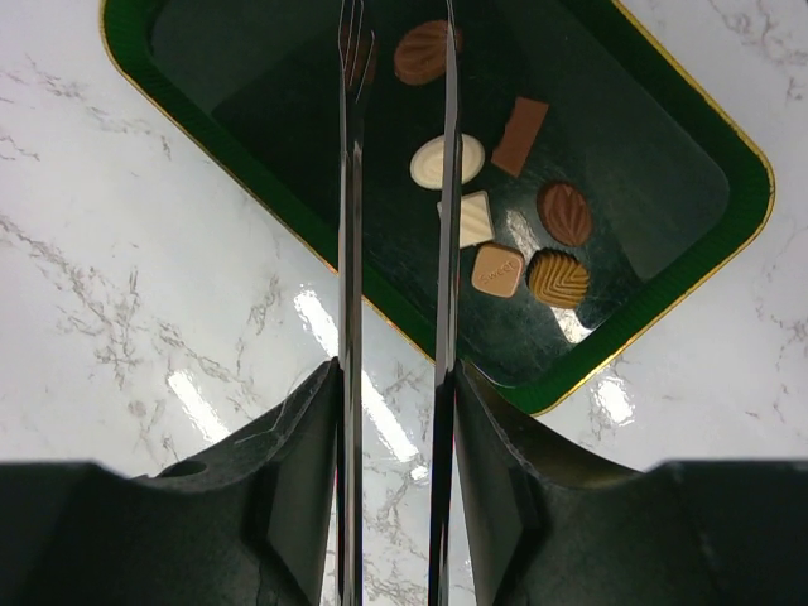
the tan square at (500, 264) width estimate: 2.5cm
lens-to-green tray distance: 24.7cm
